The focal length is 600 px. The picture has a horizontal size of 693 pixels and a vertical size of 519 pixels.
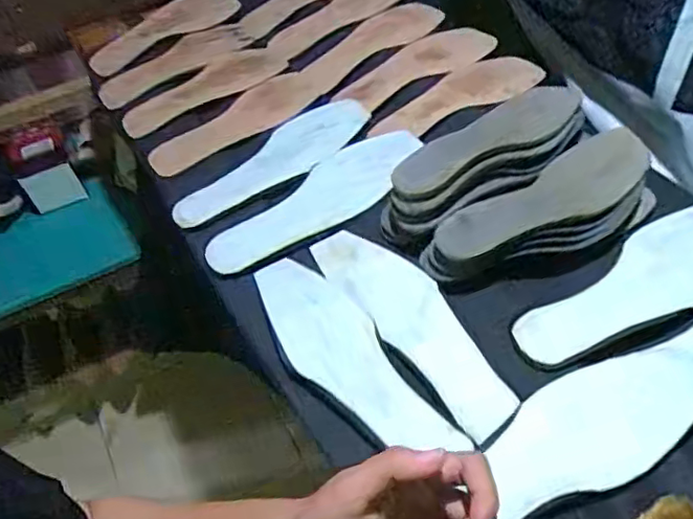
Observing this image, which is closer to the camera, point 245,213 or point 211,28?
point 245,213

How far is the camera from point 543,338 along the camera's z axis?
21.50 inches

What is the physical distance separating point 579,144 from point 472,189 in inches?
5.41

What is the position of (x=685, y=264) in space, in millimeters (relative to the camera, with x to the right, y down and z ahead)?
(320, 4, 563)

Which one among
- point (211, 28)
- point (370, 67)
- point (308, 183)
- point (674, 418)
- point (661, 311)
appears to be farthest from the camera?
point (211, 28)

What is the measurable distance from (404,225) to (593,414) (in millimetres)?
238

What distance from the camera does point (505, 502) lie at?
0.45 m

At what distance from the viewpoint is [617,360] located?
1.651 ft

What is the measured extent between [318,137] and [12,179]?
67.2 cm

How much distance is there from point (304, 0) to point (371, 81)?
230 millimetres

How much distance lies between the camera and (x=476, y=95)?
0.76m

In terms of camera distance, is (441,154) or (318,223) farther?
(318,223)

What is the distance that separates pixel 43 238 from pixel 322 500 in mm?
1026

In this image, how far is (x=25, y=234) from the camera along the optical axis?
44.77 inches

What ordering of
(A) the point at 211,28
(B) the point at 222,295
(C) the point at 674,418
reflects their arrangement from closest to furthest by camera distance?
(C) the point at 674,418 → (B) the point at 222,295 → (A) the point at 211,28

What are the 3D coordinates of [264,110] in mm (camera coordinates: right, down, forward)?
(-107, -194, 775)

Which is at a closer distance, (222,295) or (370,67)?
(222,295)

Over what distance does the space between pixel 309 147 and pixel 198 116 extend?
0.572ft

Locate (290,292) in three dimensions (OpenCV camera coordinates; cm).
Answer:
(-5.6, 3.3, 59.5)

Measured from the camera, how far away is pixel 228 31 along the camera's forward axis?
92.4 cm

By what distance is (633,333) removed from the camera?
1.751ft

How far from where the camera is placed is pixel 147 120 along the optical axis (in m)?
0.81

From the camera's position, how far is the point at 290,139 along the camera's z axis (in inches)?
29.38
